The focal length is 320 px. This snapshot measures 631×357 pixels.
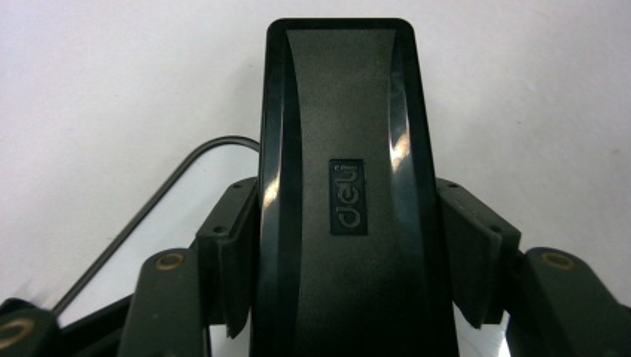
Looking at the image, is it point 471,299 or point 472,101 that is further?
point 472,101

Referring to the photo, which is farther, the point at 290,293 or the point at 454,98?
the point at 454,98

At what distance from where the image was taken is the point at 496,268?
63mm

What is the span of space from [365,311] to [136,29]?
158 millimetres

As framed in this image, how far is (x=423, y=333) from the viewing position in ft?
0.23

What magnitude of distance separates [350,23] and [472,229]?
67 millimetres

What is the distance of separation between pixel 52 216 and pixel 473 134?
16.6 centimetres

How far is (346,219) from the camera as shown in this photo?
3.08 inches

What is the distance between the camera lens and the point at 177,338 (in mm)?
44

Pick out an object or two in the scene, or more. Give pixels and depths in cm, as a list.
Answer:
- black stapler (346, 201): 8.0 cm

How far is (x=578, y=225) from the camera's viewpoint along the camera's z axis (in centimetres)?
11.8

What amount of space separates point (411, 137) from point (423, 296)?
4.0 centimetres

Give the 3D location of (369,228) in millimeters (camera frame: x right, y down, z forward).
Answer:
(13, 12, 78)

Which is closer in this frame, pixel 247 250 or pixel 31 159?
pixel 247 250

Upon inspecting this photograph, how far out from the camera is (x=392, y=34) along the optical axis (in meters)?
0.10

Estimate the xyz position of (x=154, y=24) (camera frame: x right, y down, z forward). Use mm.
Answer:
(-76, -72, 150)

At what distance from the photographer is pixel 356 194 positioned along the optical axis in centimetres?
8.0

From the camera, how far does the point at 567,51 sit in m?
0.15
